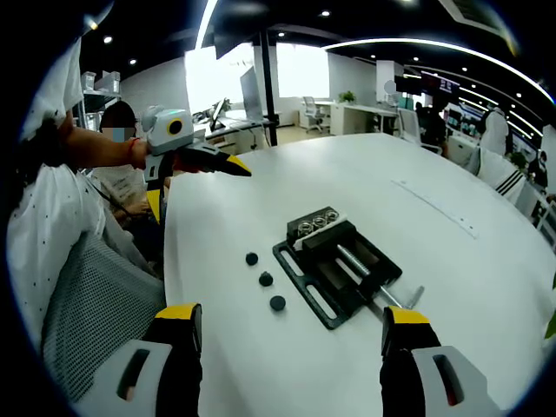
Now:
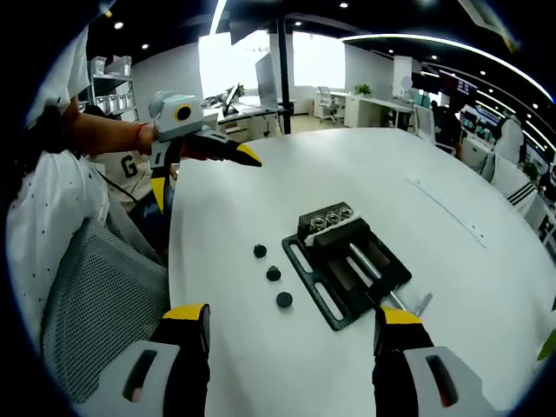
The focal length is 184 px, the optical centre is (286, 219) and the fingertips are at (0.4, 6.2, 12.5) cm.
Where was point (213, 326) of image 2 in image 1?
[206, 327]
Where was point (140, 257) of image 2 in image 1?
[136, 270]
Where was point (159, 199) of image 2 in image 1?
[155, 210]
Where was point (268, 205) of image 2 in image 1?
[257, 214]
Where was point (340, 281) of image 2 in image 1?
[330, 282]
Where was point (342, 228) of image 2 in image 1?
[329, 230]
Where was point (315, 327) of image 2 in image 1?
[310, 327]
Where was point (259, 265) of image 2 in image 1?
[251, 272]
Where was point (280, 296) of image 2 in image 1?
[274, 300]
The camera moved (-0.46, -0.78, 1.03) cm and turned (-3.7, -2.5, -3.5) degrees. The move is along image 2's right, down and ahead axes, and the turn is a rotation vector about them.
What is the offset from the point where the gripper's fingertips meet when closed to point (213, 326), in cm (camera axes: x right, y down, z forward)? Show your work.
Match in image 1: (206, 327)
Lens distortion: too large to triangulate
Depth: about 17.7 cm
Right of the camera: about -8.6 cm
Down from the camera: about 12.5 cm
From the fingertips = (right, down, depth) - fingertips = (-8.6, 12.5, 17.7) - (0.4, 6.2, 12.5) = (-9.0, 6.3, 5.2) cm
Would the fingertips close on that exact spot? no
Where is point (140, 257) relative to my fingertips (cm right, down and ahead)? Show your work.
Match in image 1: (136, 270)
Lens distortion: too large to triangulate
Depth: about 20.5 cm
Right of the camera: about -21.8 cm
Down from the camera: about 5.7 cm
From the fingertips = (right, down, depth) - fingertips = (-21.8, 5.7, 20.5) - (0.4, 6.2, 12.5) = (-22.2, -0.5, 8.0) cm
Would the fingertips close on that exact spot? no
